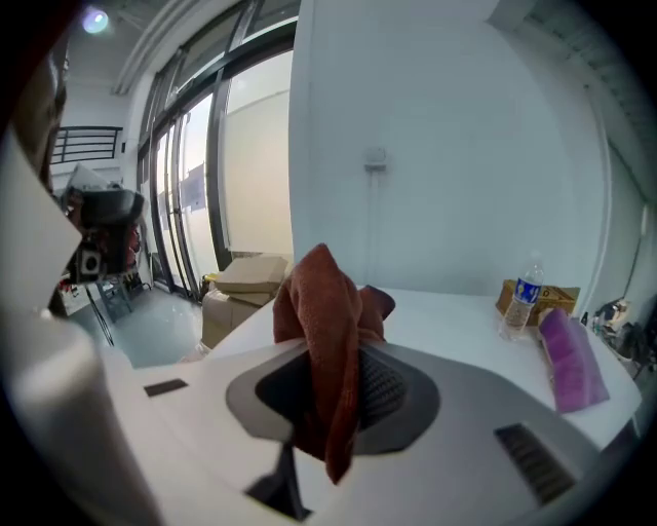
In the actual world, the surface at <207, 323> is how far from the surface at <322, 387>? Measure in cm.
78.3 centimeters
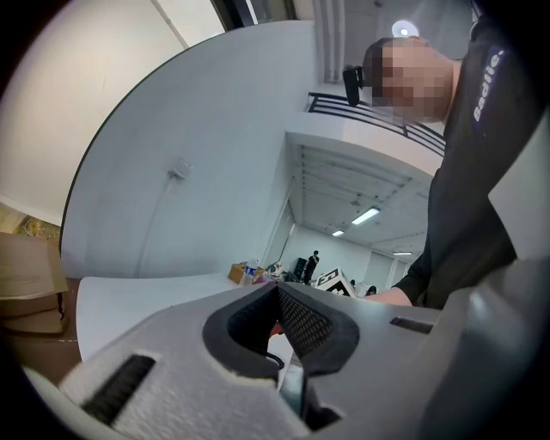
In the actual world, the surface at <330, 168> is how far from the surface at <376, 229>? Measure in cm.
287.9 centimeters
